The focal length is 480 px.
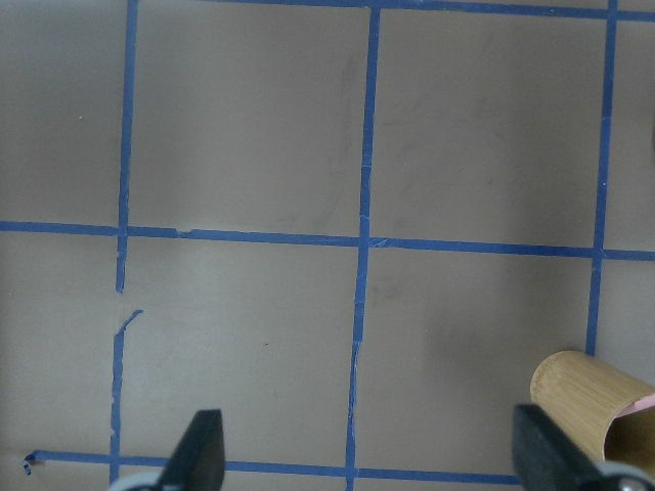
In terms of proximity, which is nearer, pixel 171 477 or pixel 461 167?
pixel 171 477

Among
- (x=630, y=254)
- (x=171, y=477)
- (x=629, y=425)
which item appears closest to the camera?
(x=171, y=477)

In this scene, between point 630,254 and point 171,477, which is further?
point 630,254

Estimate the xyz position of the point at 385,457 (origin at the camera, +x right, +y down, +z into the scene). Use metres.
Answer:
(0.057, 0.219, 0.490)

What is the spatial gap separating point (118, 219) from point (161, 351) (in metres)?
0.142

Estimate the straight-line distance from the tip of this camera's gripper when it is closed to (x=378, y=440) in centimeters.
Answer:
36.1

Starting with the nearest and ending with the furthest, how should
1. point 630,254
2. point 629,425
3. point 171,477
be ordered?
point 171,477 → point 629,425 → point 630,254

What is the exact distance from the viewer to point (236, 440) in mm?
491

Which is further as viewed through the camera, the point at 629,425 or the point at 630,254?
the point at 630,254

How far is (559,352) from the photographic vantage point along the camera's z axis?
48.4 cm

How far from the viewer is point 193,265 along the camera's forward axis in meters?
0.484

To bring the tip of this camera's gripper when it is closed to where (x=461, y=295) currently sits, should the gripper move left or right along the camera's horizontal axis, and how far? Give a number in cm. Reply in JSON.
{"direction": "right", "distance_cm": 12.2}

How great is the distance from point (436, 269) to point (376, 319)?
0.080 m

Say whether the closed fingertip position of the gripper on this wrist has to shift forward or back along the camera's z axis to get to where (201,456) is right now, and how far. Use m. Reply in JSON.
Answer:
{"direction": "back", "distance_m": 0.039}

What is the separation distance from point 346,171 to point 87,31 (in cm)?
29.5

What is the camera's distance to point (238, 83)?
476 millimetres

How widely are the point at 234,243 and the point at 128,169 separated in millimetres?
131

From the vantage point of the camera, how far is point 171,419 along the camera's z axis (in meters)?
0.491

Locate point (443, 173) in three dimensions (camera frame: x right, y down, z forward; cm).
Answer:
(11.4, -7.3, 47.8)

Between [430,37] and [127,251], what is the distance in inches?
14.66

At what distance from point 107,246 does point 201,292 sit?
10.5 cm

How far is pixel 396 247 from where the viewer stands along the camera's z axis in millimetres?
482

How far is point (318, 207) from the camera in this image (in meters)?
0.481

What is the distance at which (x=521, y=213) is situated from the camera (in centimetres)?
47.9

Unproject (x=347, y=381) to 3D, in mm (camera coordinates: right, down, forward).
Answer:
(18, 139, 488)

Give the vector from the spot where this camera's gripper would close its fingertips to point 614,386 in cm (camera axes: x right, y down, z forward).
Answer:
(22.0, 5.7, 22.6)

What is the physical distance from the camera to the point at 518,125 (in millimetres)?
476
